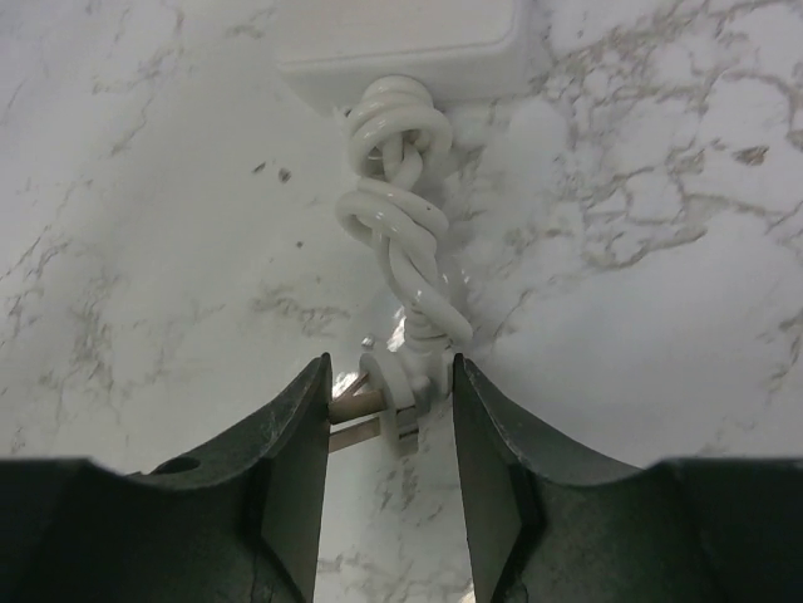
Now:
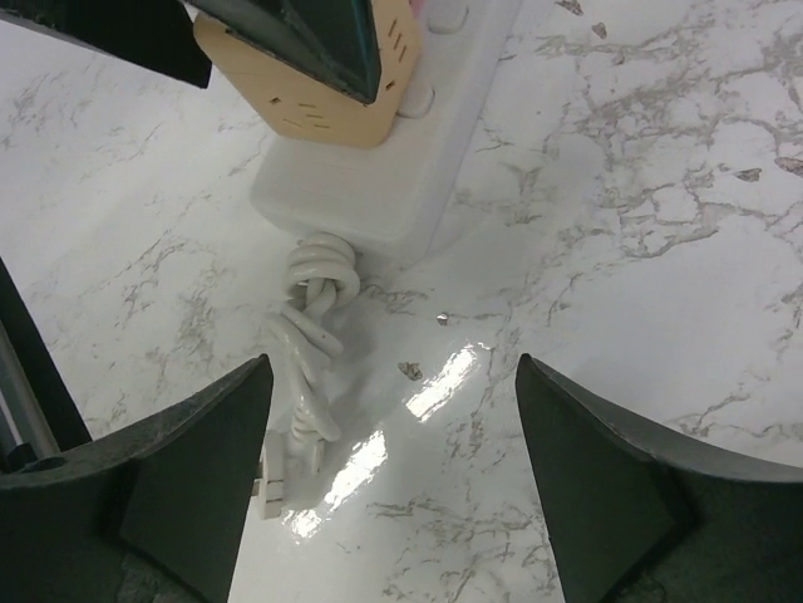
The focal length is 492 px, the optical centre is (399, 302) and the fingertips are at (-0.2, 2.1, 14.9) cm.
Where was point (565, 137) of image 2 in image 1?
[517, 102]
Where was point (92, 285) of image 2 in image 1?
out of view
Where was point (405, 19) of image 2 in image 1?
out of view
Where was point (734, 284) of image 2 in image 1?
[720, 305]
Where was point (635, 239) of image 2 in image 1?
[601, 243]
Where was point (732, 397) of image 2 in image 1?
[707, 448]
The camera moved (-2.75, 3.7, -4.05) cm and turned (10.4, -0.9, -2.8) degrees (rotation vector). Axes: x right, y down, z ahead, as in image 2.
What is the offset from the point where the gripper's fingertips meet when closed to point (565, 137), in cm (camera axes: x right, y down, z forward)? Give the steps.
Match in image 1: (517, 102)
Lens distortion: small
Corrected for the turn = (517, 102) rotated by (-10.4, 0.9, 2.8) degrees = (526, 205)
Parallax in y = 205 − 137 = 68 px
Pixels from centre = 205 − 302 = -97 px
Depth = (focal length × move down − pixels from centre × move ahead) / parallax = (492 × 3.7 − (-97) × (-4.05)) / 68 = (1820.4 − 392.85) / 68 = 1427.55 / 68 = 21.0 cm
Right of the camera = (x − centre x) × depth / focal length = (565 − 399) × 21.0 / 492 = 7.1 cm
Down from the camera = (y − centre y) × depth / focal length = (137 − 302) × 21.0 / 492 = -7.0 cm
From the fingertips = (right, down, depth) − fingertips = (7.1, -7.0, 21.0) − (-0.2, 2.1, 14.9) = (7.3, -9.1, 6.1) cm
Would closing now pinch that exact spot? no
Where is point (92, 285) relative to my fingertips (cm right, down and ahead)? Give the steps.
Match in image 1: out of view, so can't triangulate
Estimated depth ≈ 26.5 cm
Right of the camera ≈ -16.8 cm
Down from the camera ≈ -0.9 cm
From the fingertips = (right, down, depth) − fingertips = (-16.8, -0.9, 26.5) − (-0.2, 2.1, 14.9) = (-16.6, -3.0, 11.6) cm
Would closing now pinch that exact spot? no
